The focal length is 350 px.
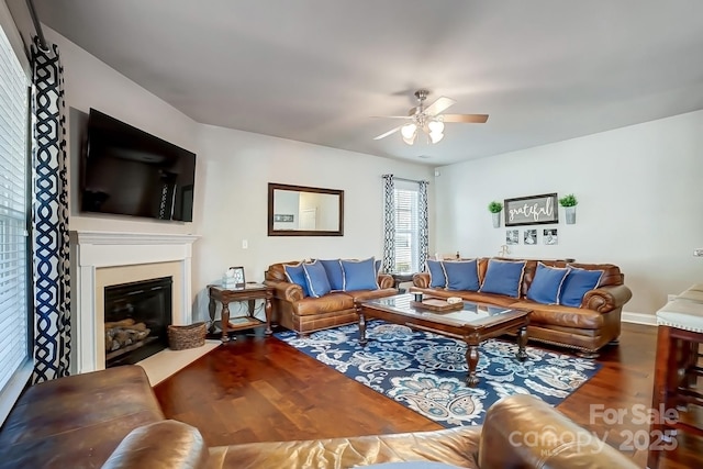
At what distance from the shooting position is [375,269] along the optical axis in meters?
5.16

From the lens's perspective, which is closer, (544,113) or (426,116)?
(426,116)

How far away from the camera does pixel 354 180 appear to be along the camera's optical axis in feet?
19.0

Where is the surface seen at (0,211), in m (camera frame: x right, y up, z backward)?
(-1.71, 0.11, -1.70)

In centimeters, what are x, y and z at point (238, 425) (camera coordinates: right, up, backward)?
(-70, -119, -217)

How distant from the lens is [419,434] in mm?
1334

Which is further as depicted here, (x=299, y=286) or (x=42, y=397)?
(x=299, y=286)

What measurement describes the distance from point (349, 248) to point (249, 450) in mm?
4586

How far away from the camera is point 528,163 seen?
217 inches

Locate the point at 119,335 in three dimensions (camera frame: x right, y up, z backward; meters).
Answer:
(-2.09, -0.91, -3.13)

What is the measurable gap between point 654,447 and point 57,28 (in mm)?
4327

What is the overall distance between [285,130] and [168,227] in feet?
6.16

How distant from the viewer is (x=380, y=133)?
4719mm

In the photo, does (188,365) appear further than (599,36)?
Yes

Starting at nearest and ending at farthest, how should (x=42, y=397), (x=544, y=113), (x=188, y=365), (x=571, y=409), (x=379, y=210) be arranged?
(x=42, y=397)
(x=571, y=409)
(x=188, y=365)
(x=544, y=113)
(x=379, y=210)

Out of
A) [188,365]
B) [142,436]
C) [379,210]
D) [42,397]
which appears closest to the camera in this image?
[142,436]

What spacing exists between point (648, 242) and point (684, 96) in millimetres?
1763

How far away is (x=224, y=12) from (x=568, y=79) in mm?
2907

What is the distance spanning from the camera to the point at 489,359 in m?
3.23

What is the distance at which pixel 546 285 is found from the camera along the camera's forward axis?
393 cm

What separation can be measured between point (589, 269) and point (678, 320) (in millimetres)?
2413

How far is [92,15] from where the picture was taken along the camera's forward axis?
88.0 inches

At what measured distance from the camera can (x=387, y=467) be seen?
0.88 metres
